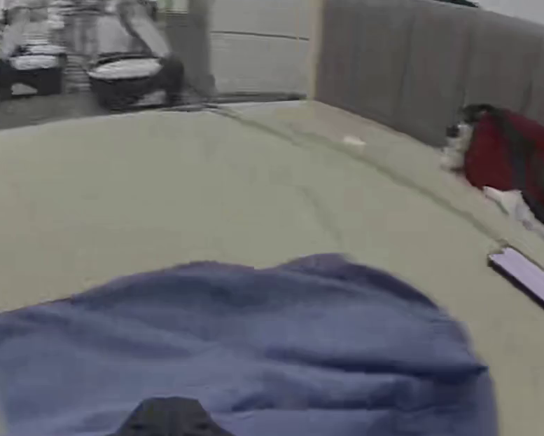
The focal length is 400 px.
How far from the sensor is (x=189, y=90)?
331.2 centimetres

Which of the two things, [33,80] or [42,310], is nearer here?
[42,310]

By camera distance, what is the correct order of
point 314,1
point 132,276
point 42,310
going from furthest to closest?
point 314,1
point 132,276
point 42,310

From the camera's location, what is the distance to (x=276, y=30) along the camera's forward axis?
3.101 m

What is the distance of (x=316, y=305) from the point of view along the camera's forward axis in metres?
0.361

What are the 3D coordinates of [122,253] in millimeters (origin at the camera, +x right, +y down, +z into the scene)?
(-151, 36, 385)

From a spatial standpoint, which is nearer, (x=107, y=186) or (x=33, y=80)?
(x=107, y=186)

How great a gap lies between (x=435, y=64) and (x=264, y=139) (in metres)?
0.475

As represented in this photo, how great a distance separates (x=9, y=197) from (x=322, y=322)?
0.421m

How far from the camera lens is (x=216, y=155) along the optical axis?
2.221 feet

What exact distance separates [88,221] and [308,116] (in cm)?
69.4

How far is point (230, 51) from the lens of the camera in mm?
3011

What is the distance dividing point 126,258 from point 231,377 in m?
0.177

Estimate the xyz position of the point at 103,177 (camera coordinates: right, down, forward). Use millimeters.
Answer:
(-240, -60, 537)

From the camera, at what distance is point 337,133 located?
0.898 meters

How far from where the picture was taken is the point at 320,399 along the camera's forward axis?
0.837ft

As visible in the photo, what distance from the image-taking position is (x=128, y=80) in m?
2.505

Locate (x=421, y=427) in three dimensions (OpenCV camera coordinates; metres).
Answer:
(0.113, 0.142, 0.249)

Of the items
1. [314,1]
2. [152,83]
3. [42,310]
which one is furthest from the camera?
[152,83]

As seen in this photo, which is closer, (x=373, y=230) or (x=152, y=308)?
(x=152, y=308)

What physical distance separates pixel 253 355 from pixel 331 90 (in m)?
1.007

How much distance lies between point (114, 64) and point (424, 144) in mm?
2363

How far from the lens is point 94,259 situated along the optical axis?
366mm
